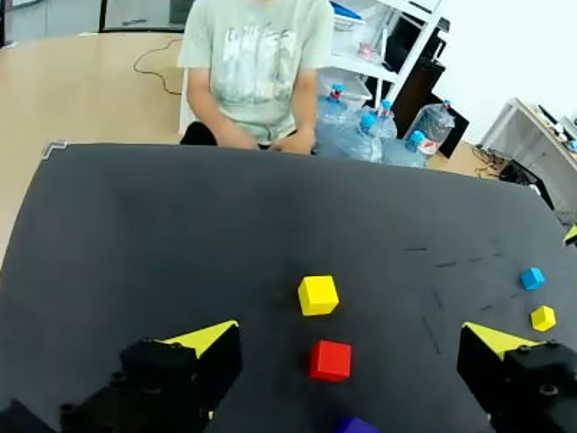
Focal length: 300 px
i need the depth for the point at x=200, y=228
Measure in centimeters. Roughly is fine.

about 34 centimeters

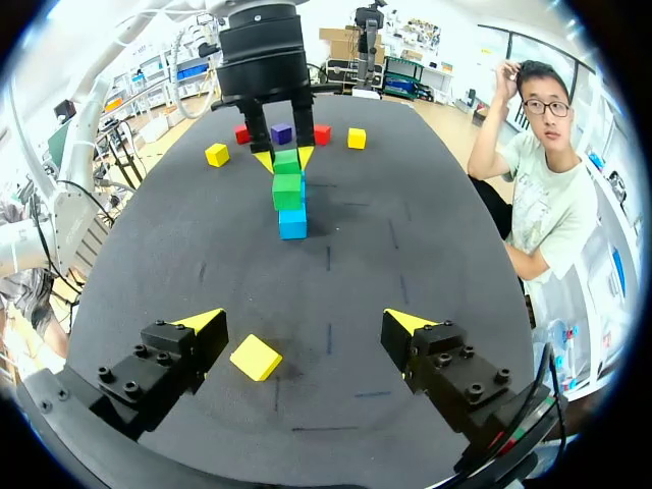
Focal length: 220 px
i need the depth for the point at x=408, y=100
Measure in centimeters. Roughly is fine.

about 285 centimeters

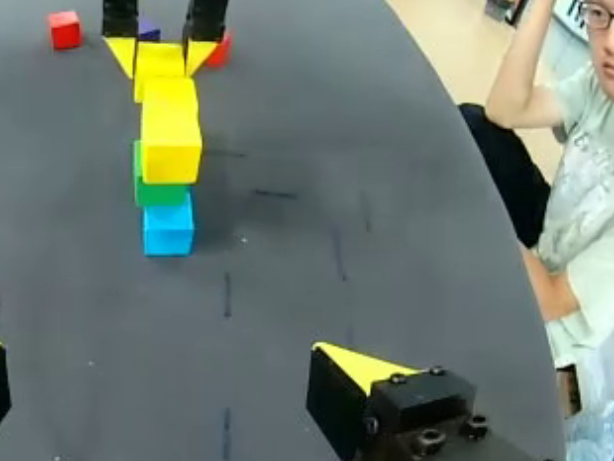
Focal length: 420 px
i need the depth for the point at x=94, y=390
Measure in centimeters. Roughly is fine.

about 20 centimeters

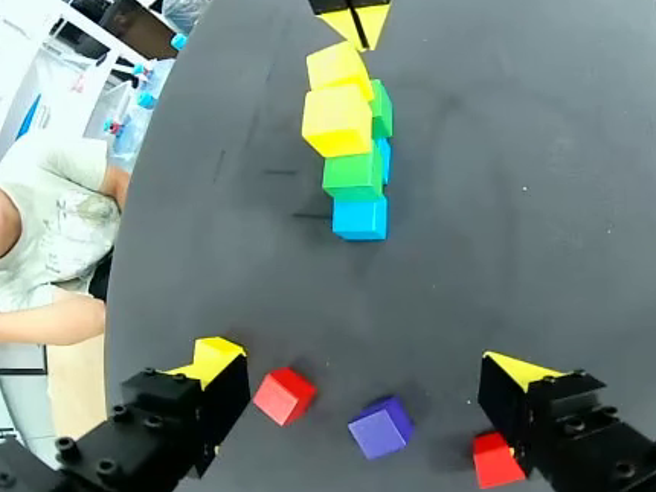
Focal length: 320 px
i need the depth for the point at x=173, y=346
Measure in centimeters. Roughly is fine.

about 30 centimeters

